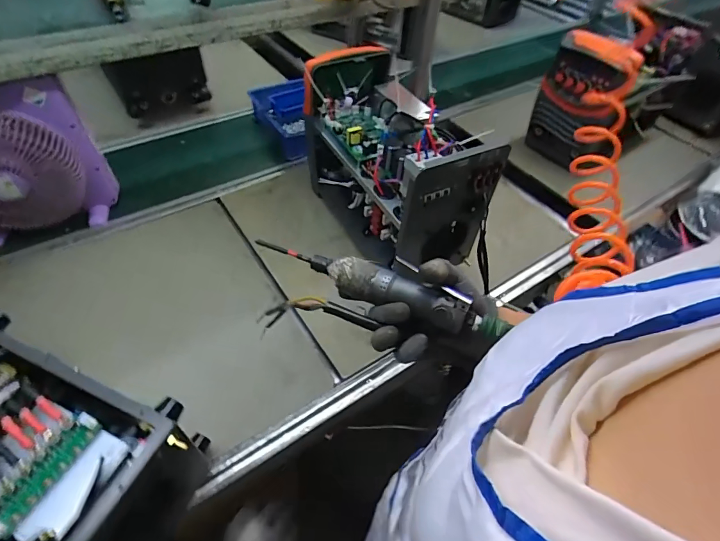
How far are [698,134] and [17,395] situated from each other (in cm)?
198.8

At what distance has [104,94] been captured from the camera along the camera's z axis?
3.727ft

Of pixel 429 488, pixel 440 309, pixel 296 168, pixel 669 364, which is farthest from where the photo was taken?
pixel 296 168

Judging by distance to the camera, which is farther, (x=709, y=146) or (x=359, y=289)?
(x=709, y=146)

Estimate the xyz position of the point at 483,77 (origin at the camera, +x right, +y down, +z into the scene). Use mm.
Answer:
(513, -796, 1645)

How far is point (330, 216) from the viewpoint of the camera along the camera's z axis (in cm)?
100.9

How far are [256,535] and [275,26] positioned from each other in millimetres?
955

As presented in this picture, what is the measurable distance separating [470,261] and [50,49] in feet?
2.88

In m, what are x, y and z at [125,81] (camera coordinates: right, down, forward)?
(-0.712, -0.574, 1.209)

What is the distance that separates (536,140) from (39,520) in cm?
140.3

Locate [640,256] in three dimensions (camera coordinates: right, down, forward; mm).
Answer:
(666, -34, 946)

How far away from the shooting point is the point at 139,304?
2.494ft

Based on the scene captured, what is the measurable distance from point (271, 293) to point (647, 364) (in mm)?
718

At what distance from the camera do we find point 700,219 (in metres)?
0.96

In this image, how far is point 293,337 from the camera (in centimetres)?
77.0

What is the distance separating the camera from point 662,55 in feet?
3.57

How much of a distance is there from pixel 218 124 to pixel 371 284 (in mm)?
1071

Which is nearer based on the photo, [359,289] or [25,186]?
[359,289]

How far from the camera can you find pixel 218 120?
4.177 ft

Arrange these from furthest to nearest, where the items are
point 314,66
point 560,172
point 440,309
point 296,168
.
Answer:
point 560,172 > point 296,168 > point 314,66 > point 440,309

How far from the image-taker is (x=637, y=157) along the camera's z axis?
4.709 ft

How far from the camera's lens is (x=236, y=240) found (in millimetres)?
935

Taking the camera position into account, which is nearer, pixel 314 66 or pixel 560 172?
pixel 314 66
